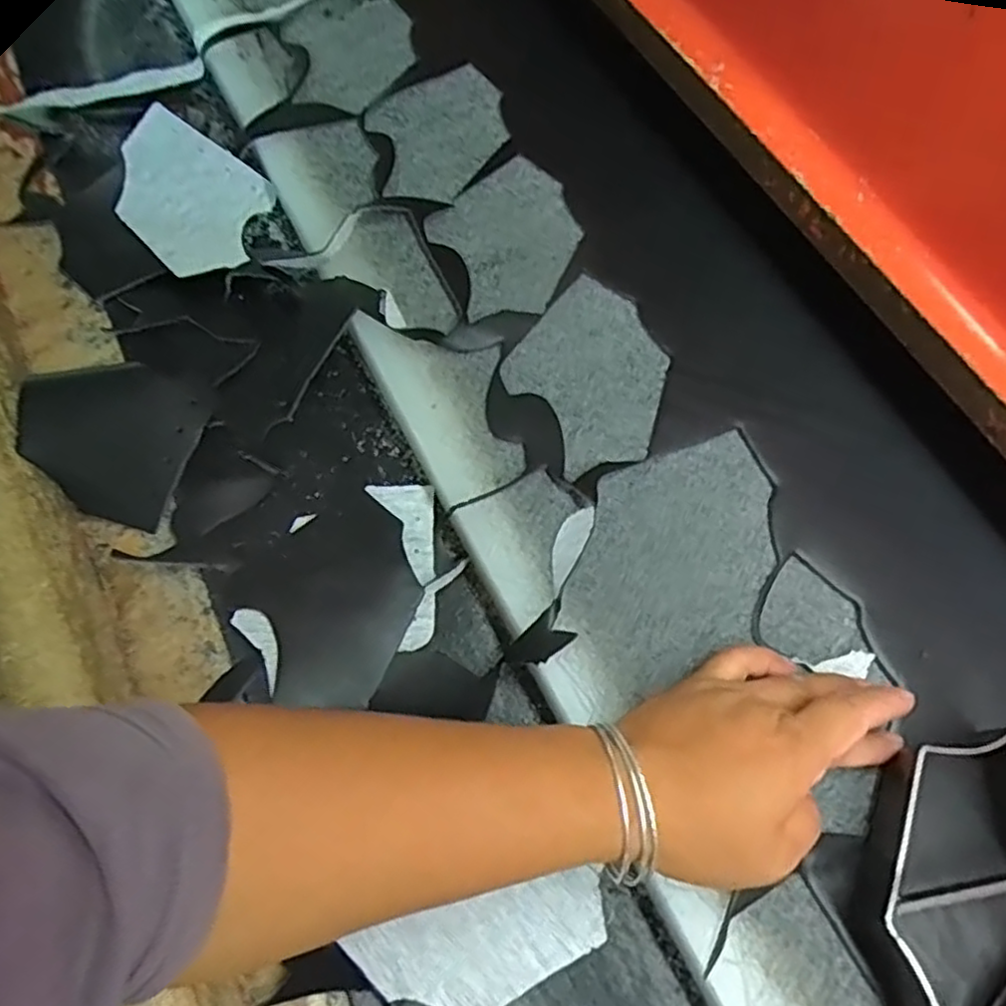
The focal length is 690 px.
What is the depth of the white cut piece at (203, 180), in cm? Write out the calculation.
Opposite edges: (124, 166), (248, 257)
Physical size ≈ 11.1 cm
Size in the image = sqrt((248 - 124)^2 + (257 - 166)^2) = 154 px
Depth = focal length * physical size / size in the image = 690 * 11.1 / 154 = 49.7 cm
